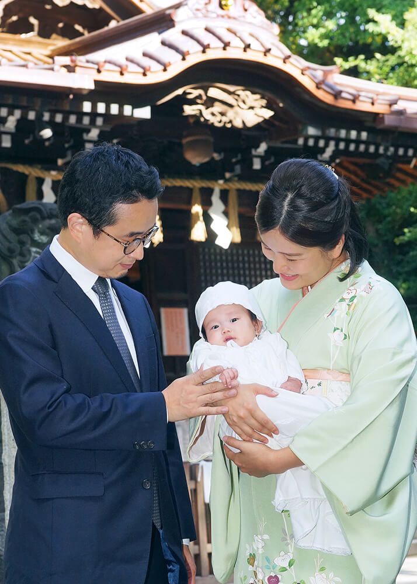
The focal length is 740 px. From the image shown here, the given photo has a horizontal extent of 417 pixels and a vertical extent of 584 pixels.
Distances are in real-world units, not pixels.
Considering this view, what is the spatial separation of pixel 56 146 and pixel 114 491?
5.68 meters

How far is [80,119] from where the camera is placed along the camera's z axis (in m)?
6.75

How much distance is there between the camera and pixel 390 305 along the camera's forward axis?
2600 millimetres

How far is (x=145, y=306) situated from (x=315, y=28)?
15.8 metres

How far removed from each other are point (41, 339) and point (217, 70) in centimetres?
519

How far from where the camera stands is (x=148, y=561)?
99.2 inches

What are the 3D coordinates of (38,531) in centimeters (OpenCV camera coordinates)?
(-55, 78, 240)

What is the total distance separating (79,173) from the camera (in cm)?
263

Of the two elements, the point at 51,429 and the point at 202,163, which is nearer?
the point at 51,429

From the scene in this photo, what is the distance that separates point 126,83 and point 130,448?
4.68 m

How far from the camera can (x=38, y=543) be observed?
2.40 m

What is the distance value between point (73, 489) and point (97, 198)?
3.26 ft

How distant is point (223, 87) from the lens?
281 inches

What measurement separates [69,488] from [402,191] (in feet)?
45.7

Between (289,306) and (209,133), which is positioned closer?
(289,306)

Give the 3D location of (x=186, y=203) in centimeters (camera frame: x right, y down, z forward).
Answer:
(-26, -104, 867)

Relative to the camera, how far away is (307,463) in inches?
96.3

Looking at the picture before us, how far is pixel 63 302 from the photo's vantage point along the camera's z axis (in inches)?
101

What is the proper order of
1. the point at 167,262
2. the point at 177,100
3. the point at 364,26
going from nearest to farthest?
1. the point at 177,100
2. the point at 167,262
3. the point at 364,26

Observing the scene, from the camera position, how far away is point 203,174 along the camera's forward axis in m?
8.55

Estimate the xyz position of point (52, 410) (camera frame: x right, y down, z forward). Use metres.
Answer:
(-0.49, 0.37, 2.33)

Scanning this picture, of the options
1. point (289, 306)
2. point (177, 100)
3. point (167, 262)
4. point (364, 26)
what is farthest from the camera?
point (364, 26)
